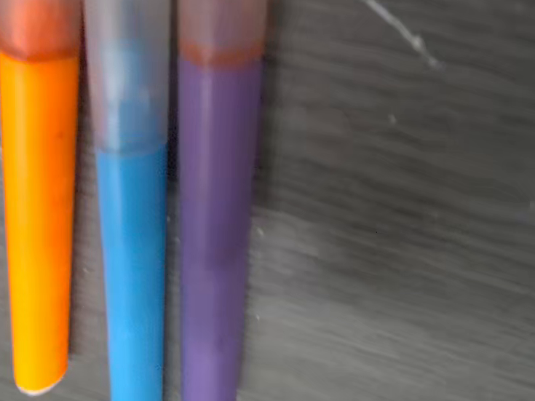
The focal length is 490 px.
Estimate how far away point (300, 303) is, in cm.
12.1
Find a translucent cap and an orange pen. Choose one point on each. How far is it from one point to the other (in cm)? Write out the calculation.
Translucent cap: at (126, 8), depth ≈ 8.2 cm
Orange pen: at (37, 213), depth ≈ 10.8 cm
Gap across the image ≈ 4.0 cm
Depth gap = 10.8 - 8.2 = 2.6 cm
Straight-line distance = √(gap across the image² + depth gap²) = √(4.0² + 2.6²) = 4.8 cm
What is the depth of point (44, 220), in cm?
11.0
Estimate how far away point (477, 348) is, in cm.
11.5
